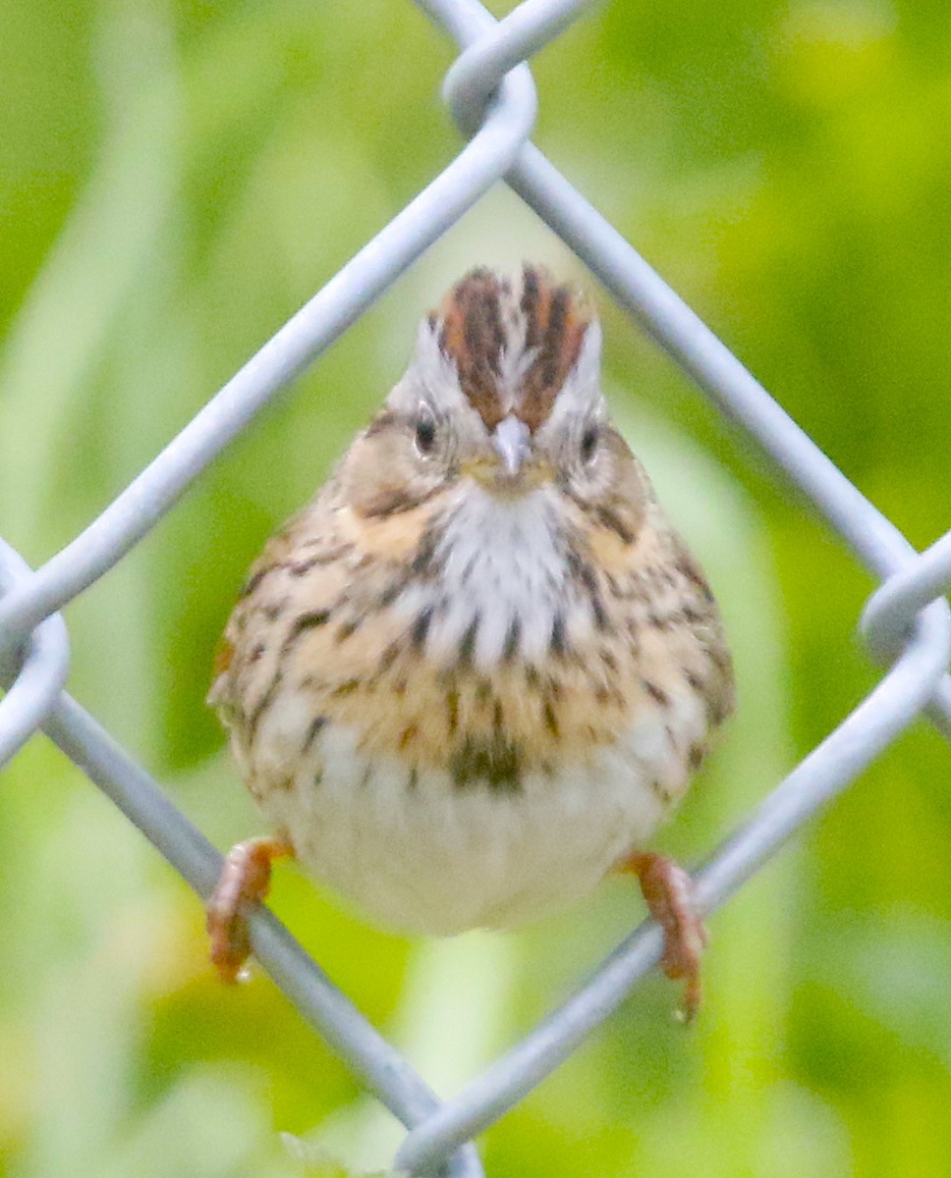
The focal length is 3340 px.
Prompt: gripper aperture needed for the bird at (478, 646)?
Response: Edge to edge, the bird at (478, 646) spans 42 millimeters.

